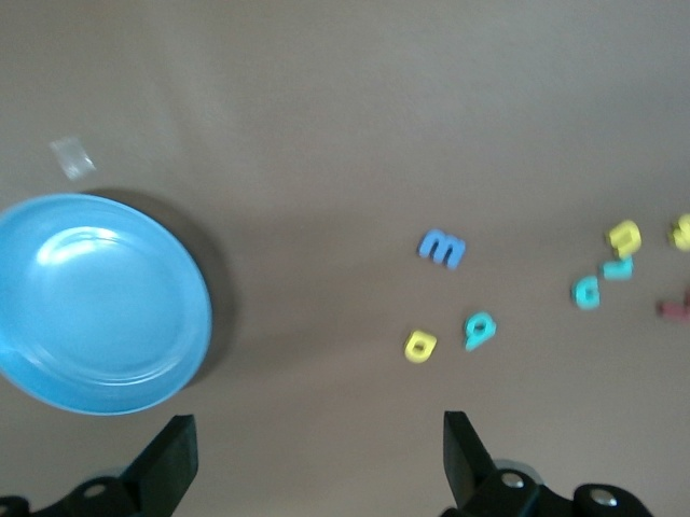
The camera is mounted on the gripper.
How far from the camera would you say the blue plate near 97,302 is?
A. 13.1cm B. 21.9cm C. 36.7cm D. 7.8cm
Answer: C
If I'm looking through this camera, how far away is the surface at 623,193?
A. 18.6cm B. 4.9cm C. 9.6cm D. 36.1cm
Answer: D
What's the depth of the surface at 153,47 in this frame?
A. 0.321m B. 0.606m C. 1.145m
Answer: A
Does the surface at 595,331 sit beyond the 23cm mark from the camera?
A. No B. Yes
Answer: B
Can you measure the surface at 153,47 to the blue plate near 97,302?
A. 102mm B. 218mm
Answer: B
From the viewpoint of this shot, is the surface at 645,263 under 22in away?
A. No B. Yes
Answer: B
